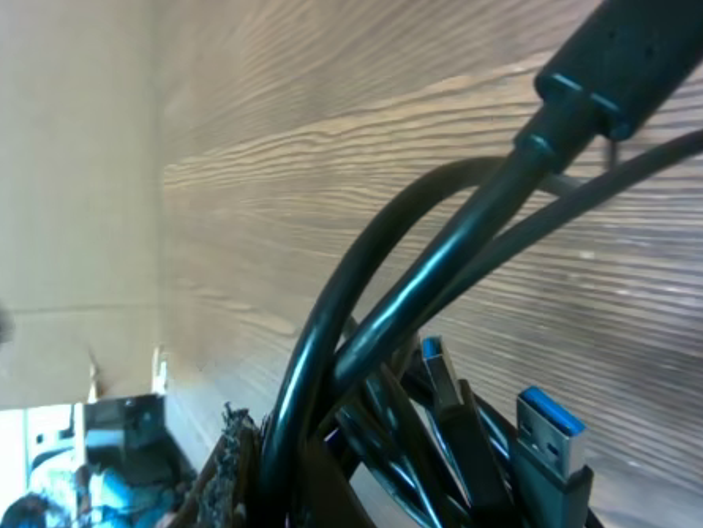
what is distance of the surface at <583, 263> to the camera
220 mm or so.

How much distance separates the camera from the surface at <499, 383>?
Around 257 mm.

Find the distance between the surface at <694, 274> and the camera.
Its depth is about 189 mm.

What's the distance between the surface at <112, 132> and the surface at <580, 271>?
Approximately 741 mm.

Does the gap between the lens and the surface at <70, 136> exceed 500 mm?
Yes.

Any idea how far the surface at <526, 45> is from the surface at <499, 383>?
Around 156 mm.

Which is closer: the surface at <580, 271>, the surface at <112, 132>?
The surface at <580, 271>, it seems.

